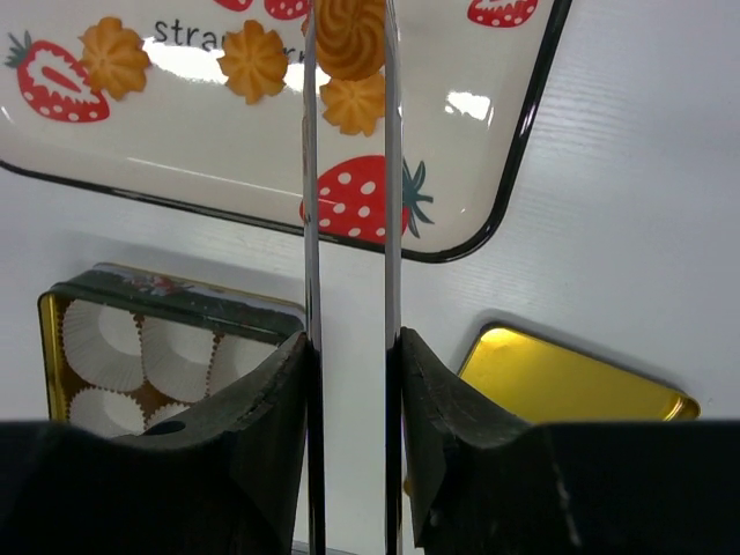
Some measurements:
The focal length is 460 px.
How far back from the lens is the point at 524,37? It's roughly 10.2 inches from the lens.
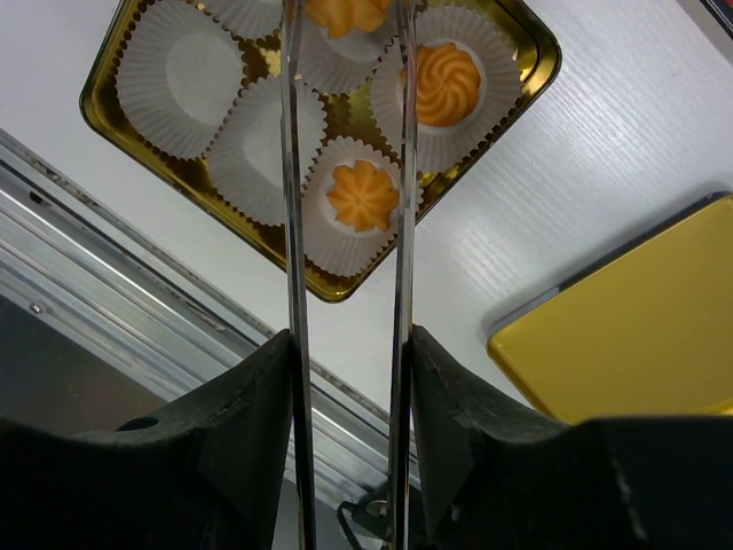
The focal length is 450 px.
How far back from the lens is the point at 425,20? It's roughly 8.4 inches from the lens.
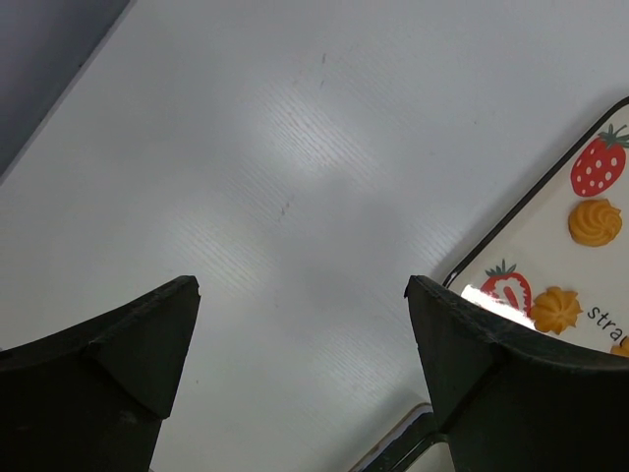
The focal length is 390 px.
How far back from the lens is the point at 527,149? It's roughly 12.8 inches from the lens.
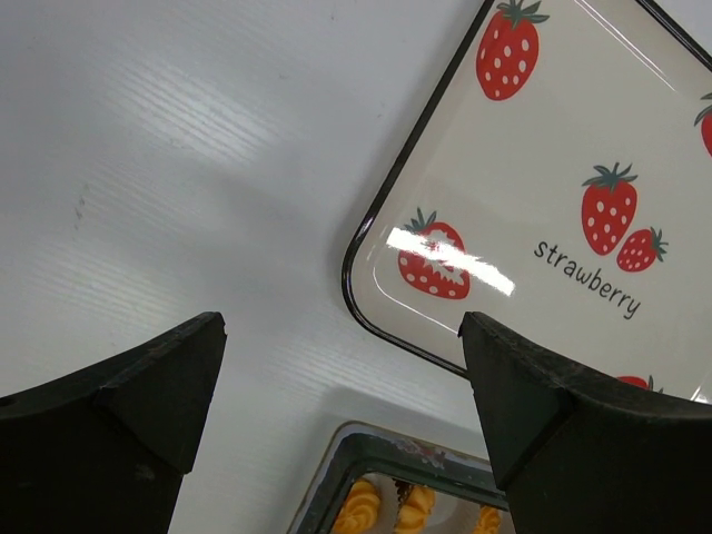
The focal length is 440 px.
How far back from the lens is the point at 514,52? It's roughly 10.5 inches from the lens.
